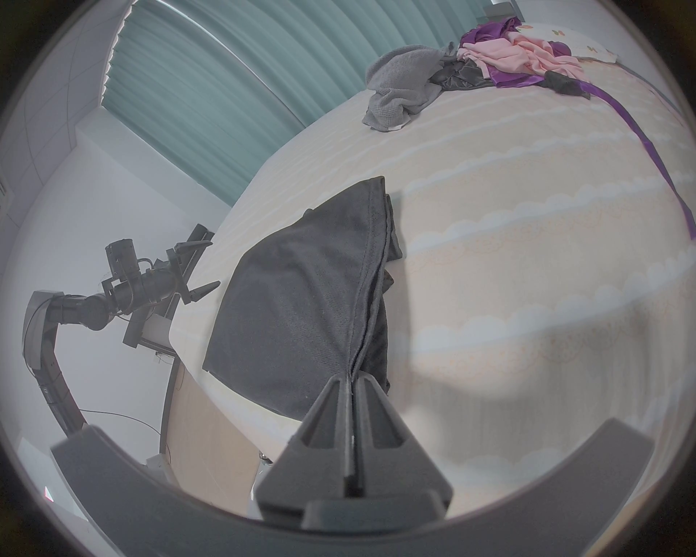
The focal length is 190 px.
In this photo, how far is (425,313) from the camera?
0.382 feet

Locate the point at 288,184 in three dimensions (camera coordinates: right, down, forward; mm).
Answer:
(-158, -251, 455)

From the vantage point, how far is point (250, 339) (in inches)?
7.32

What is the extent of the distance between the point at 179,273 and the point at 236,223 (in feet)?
1.393

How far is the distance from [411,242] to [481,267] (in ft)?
0.191

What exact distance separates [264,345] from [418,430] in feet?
0.486

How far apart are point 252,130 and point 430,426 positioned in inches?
85.78

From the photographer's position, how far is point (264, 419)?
0.483 feet

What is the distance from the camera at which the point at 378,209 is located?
15.5cm

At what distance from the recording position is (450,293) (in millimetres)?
113

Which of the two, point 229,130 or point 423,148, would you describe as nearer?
point 423,148

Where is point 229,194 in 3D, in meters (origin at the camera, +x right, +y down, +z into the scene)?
(-1.572, -1.115, 2.129)

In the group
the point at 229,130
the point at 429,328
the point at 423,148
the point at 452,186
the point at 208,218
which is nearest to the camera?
the point at 429,328

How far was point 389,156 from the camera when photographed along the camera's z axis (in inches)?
9.18

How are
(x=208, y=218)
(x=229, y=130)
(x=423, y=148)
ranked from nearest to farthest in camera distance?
1. (x=423, y=148)
2. (x=229, y=130)
3. (x=208, y=218)

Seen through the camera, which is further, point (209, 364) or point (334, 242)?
point (209, 364)

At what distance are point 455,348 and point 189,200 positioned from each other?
9.469ft

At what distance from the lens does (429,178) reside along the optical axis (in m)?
0.171

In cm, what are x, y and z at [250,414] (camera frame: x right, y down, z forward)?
(-10.3, 14.4, 16.0)

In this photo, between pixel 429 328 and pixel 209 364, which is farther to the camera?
pixel 209 364

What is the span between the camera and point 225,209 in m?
2.237

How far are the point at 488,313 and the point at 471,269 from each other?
0.032 metres

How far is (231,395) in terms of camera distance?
0.191 metres
